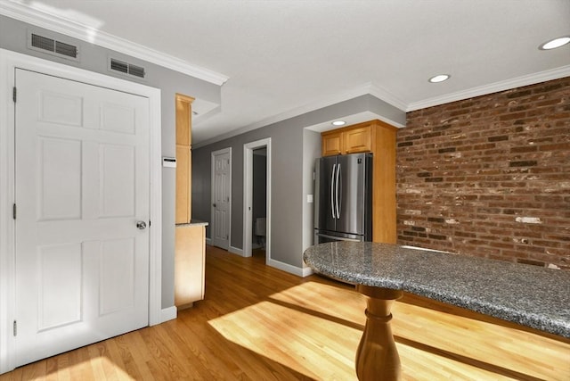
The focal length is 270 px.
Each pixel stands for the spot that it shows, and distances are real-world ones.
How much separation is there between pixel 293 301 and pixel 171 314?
1.24m

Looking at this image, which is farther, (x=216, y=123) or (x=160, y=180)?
(x=216, y=123)

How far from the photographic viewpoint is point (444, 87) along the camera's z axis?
305 centimetres

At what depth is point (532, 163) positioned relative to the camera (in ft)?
9.00

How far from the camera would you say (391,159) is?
3.75 metres

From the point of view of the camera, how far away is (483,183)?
3.05 metres

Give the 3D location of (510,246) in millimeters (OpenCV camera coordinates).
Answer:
(2427, 603, 2859)

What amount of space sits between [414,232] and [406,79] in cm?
196

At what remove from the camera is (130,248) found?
2252mm

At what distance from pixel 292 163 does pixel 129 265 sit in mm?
2529

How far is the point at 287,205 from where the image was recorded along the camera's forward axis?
4145mm

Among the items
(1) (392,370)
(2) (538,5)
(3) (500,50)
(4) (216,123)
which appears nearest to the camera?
(1) (392,370)

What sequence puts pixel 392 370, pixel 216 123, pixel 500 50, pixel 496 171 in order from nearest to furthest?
pixel 392 370, pixel 500 50, pixel 496 171, pixel 216 123

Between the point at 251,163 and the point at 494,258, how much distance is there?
3.77 meters

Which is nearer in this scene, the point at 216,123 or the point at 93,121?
the point at 93,121

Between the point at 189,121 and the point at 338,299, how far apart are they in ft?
8.28

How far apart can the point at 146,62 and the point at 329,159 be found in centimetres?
241

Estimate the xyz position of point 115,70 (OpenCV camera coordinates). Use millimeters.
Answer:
(-1394, -988, 2186)

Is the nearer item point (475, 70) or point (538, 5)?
point (538, 5)

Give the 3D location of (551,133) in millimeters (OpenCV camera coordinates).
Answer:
(2658, -568, 2650)

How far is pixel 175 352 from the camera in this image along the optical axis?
6.49 feet

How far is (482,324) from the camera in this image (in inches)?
96.6

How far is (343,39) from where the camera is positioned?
2.12 metres
